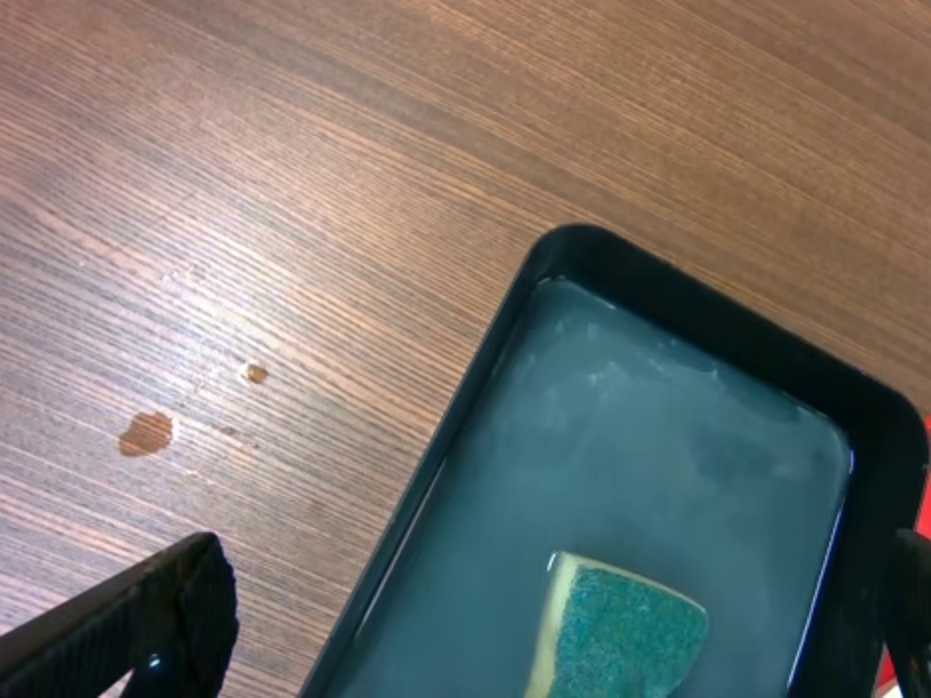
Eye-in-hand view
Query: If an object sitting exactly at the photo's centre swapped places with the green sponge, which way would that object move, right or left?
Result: right
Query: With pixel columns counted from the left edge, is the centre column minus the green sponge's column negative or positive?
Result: negative
